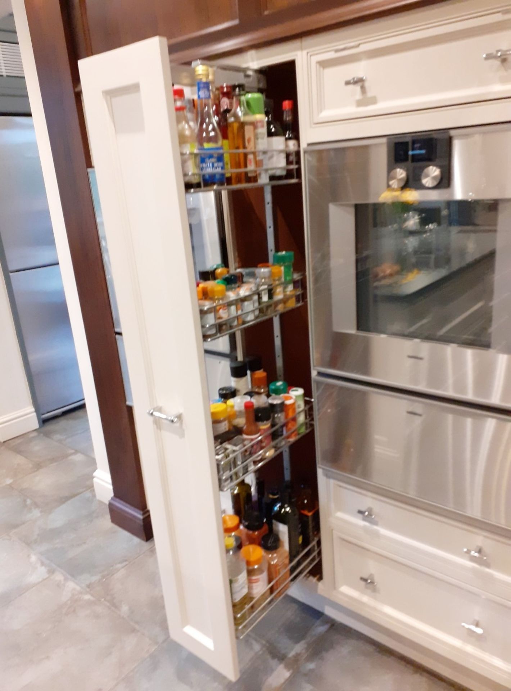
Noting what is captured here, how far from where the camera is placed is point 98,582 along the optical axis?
1995 millimetres

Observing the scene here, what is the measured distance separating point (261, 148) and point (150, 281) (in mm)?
422

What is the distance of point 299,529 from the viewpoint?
159cm

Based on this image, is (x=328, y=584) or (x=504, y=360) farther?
(x=328, y=584)

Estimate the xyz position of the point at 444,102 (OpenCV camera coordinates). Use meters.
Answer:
(0.37, -0.48, 1.04)

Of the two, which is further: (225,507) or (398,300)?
(225,507)

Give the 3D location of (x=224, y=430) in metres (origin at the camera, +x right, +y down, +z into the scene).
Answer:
(-0.08, 0.22, 1.37)

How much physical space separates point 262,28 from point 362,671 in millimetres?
1758

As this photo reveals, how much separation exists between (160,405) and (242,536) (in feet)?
1.68

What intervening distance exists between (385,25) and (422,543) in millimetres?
1215

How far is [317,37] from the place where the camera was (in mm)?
1162

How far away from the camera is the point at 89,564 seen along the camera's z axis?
6.88 feet

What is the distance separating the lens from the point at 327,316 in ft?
4.40

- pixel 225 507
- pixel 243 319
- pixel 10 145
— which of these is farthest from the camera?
pixel 10 145

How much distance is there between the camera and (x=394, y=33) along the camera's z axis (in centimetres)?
106

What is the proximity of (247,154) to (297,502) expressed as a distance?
1.01 metres

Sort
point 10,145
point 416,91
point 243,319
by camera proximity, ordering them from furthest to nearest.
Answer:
1. point 10,145
2. point 243,319
3. point 416,91

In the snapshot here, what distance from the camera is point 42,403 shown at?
339 centimetres

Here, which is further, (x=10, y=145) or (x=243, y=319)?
(x=10, y=145)

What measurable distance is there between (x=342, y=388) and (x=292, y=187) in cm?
57

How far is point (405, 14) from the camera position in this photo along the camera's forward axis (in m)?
1.03

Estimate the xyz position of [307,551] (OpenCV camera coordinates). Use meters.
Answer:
(0.16, 0.63, 1.60)

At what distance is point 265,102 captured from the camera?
1.40 m
